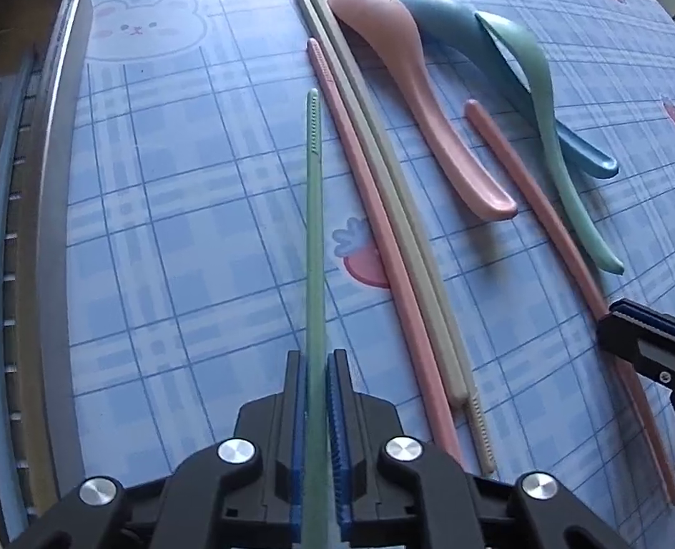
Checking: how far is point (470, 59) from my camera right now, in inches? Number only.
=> 7.6
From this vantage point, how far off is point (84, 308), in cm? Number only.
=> 12.6
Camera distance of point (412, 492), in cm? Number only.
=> 7.4
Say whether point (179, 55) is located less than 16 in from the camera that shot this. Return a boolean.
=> true
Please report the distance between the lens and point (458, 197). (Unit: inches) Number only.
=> 6.8
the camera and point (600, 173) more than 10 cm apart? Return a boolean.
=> true
